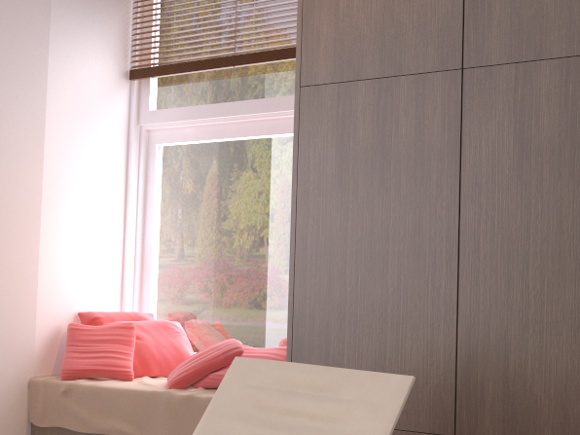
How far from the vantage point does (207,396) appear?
11.7ft

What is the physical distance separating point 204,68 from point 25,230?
47.8 inches

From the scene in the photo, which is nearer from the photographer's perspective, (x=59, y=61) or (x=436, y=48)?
(x=436, y=48)

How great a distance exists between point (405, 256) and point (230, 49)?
5.99 ft

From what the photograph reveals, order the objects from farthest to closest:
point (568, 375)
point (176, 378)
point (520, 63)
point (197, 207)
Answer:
point (197, 207) → point (176, 378) → point (520, 63) → point (568, 375)

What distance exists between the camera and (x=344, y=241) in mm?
3320

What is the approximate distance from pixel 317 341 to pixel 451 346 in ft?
1.78

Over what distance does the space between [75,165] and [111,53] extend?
2.23 ft

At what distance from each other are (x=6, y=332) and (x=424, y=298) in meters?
2.04

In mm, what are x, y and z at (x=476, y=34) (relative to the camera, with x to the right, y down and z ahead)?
(670, -657, 3128)

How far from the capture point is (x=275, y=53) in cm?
424

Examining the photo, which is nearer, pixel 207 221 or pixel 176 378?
pixel 176 378

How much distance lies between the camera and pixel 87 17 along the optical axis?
14.7 feet

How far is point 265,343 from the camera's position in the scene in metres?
4.30

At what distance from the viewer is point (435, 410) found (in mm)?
3069

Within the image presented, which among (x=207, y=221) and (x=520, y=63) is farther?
(x=207, y=221)

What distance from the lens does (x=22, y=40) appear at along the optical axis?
4.15 metres

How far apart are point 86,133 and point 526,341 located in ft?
8.37

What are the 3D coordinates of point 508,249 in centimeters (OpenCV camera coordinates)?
(76, 11, 299)

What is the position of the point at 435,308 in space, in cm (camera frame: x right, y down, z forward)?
(53, 33, 311)

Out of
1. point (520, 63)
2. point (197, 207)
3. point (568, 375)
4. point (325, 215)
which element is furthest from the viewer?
point (197, 207)

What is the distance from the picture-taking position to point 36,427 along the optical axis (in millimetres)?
4068

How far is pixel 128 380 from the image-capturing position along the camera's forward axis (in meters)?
4.03
